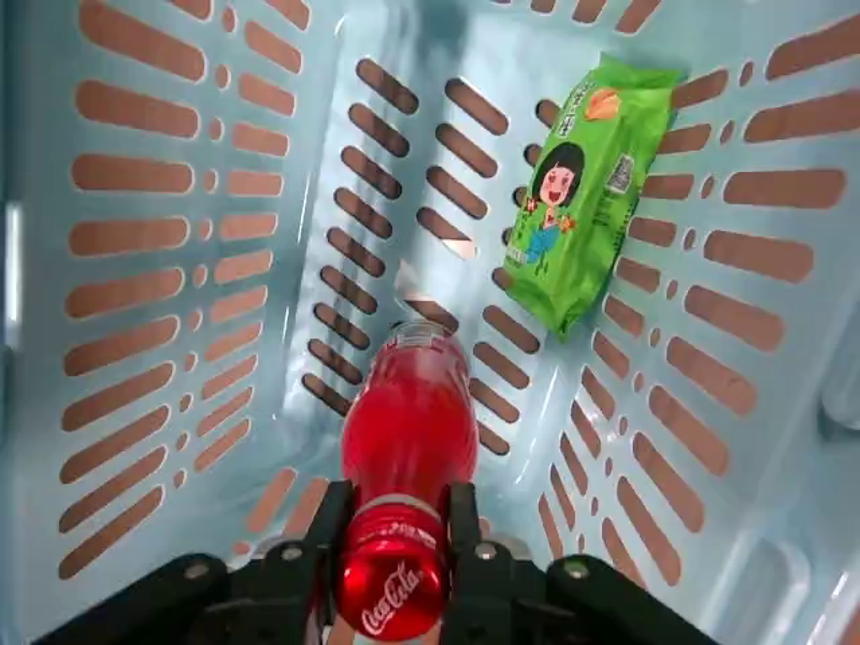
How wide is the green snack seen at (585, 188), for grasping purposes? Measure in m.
Maybe 0.050 m.

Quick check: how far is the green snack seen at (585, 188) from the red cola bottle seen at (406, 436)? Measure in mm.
135 mm

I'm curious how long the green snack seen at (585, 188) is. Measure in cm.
It measures roughly 11.9 cm.

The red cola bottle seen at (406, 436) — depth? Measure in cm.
15.9 cm, roughly.

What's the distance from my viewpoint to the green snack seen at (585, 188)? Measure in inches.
Looks like 8.8 in.

